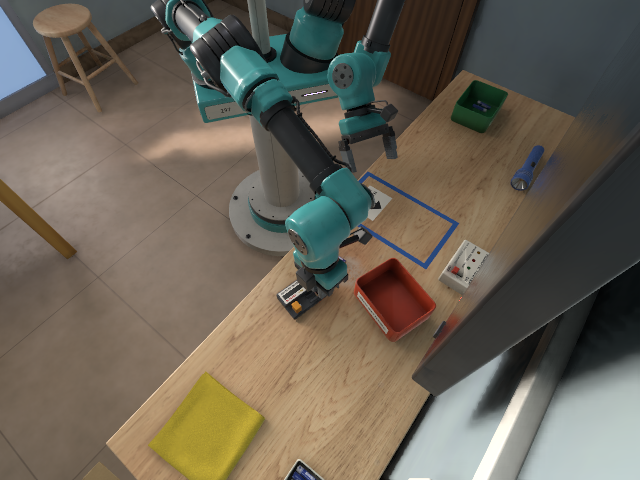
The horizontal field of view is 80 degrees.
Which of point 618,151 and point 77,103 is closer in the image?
point 618,151

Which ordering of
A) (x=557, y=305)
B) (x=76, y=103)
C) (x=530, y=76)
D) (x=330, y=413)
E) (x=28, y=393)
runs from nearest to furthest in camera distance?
(x=557, y=305)
(x=330, y=413)
(x=28, y=393)
(x=530, y=76)
(x=76, y=103)

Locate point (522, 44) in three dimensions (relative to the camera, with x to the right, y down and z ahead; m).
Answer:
(1.001, -0.967, 1.897)

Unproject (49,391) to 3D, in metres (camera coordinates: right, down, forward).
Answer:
(-1.051, 0.589, 1.491)

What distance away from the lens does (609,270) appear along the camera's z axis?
0.168 meters

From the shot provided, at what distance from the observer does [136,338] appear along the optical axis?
1.602 meters

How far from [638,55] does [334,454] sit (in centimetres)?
68.9

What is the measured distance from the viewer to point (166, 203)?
197.3 centimetres

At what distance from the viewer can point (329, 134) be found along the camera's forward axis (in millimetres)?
2245

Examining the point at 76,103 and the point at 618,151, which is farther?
the point at 76,103

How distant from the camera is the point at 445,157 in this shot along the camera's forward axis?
3.496 feet

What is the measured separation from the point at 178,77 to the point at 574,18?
2212mm

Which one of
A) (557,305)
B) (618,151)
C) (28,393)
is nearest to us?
(618,151)

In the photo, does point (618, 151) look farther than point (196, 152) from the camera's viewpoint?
No

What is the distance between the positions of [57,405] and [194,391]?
1111 mm

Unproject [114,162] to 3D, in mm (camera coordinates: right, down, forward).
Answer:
(-1135, -428, 2120)

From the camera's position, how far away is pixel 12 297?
169.6cm

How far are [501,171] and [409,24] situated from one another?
1.504 m

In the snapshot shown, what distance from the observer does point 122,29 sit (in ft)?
8.508

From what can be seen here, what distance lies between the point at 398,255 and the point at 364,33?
197.0 centimetres

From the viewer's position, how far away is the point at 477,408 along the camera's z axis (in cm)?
42.0

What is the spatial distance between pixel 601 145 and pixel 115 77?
2.939 m

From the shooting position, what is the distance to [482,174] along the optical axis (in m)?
1.034
